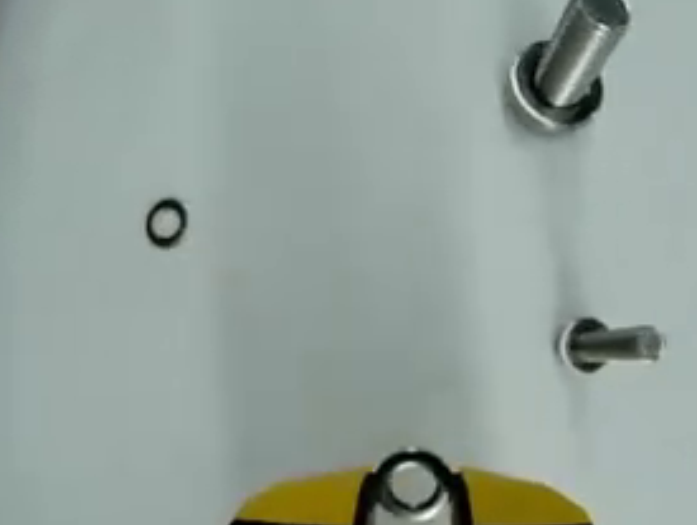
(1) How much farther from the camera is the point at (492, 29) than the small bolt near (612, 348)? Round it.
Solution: 7 cm
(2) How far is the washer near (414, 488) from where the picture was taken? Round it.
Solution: 13 cm
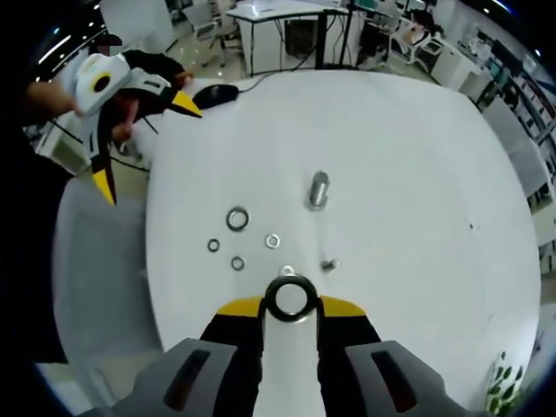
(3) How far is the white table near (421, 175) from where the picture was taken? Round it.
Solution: 27 cm
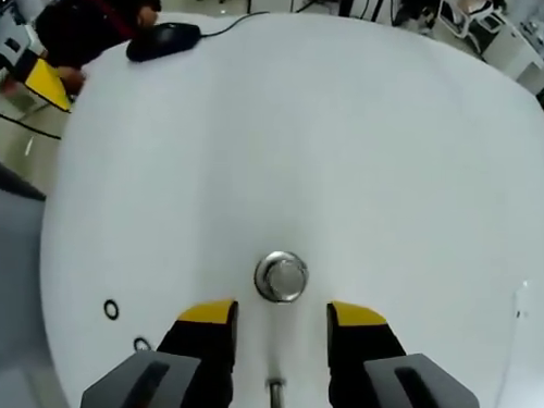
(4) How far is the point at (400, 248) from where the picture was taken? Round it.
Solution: 17 cm
